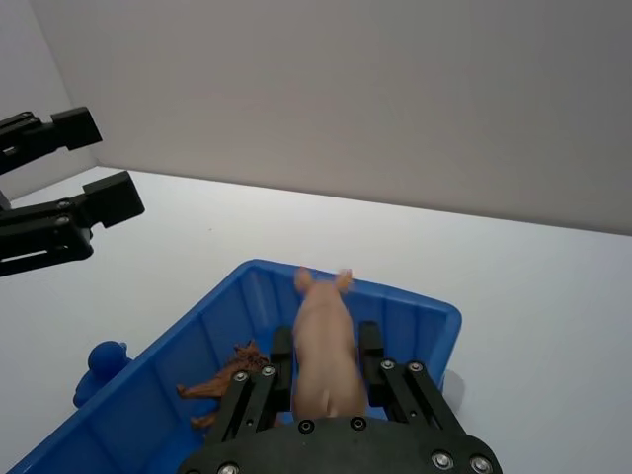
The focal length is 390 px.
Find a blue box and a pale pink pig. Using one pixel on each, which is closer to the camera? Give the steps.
Blue box: at (222, 316), depth ≈ 30.0 cm
Pale pink pig: at (325, 346), depth ≈ 15.1 cm
Depths: 15.1 < 30.0
Closer to the camera: pale pink pig
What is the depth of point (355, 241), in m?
0.466
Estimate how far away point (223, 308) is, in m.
0.300
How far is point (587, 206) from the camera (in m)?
0.429
